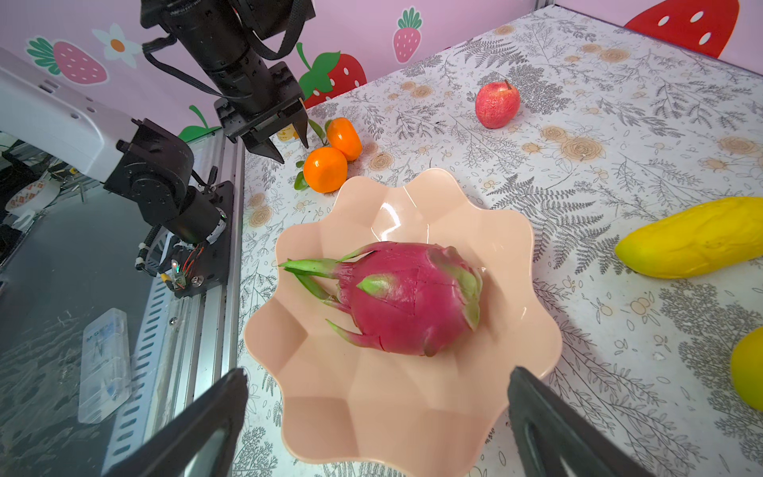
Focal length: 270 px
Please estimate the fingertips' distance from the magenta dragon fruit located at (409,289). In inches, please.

3.9 in.

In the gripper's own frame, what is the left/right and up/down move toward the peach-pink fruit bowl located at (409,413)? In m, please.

0.026 m to the right; 0.117 m down.

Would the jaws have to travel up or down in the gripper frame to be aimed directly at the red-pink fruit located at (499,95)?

Up.

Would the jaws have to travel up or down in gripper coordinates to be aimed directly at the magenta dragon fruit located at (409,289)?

Down.

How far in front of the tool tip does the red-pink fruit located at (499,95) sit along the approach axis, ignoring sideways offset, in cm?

33.3 cm.

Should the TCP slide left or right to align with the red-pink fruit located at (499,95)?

Right.

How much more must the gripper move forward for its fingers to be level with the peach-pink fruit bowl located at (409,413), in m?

0.060 m.

